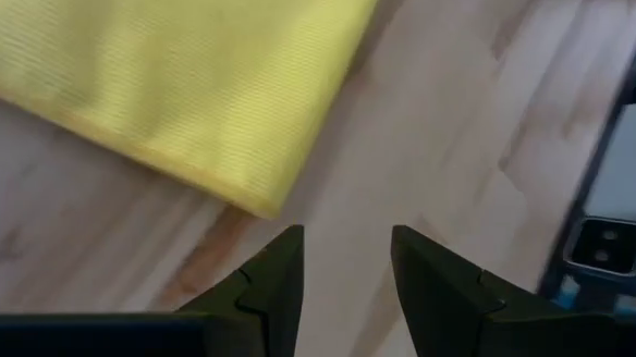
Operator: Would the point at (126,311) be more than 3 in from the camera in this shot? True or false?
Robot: True
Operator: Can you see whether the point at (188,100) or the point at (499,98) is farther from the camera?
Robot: The point at (499,98)
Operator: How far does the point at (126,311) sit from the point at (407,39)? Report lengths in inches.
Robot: 7.7 in
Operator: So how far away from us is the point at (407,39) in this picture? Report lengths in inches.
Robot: 8.0 in
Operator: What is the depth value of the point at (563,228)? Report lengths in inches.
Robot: 11.0 in
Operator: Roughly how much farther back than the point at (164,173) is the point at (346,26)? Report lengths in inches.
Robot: 1.2 in
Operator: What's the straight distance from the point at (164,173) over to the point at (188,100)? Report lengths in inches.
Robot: 1.2 in
